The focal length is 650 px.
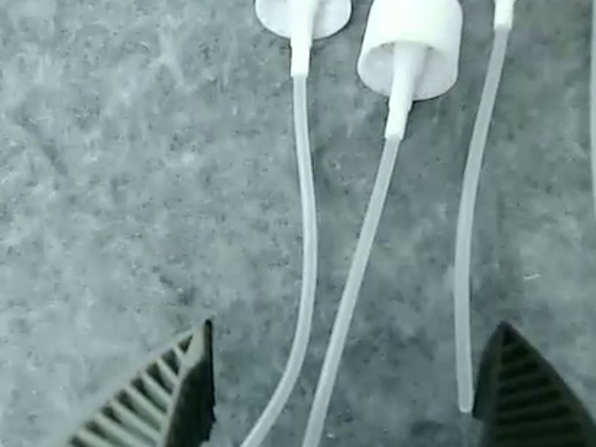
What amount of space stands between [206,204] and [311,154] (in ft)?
0.10

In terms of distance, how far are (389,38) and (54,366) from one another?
0.11 m

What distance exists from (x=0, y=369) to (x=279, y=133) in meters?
0.09

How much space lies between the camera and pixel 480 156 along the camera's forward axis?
163mm

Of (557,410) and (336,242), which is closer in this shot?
(557,410)

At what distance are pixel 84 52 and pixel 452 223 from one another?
10.4cm

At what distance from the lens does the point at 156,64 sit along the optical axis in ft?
0.56

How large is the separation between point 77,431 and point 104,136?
0.290 ft

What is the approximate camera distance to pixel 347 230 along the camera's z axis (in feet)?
0.52

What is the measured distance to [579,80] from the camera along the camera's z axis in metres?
0.17

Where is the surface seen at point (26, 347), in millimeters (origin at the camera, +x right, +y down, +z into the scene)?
(-65, 30, 153)

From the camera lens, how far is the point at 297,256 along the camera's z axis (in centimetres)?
15.7

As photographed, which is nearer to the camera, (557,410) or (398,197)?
(557,410)

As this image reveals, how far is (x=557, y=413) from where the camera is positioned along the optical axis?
10.5 centimetres

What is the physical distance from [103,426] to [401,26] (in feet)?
0.35

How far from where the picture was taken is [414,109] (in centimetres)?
16.8

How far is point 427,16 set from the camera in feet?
0.51

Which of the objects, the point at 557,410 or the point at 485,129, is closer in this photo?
the point at 557,410

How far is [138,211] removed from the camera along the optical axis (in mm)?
161

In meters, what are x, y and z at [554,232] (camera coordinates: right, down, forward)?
(0.061, 0.002, 0.158)

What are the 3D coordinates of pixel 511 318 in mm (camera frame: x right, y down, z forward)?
(50, 23, 154)
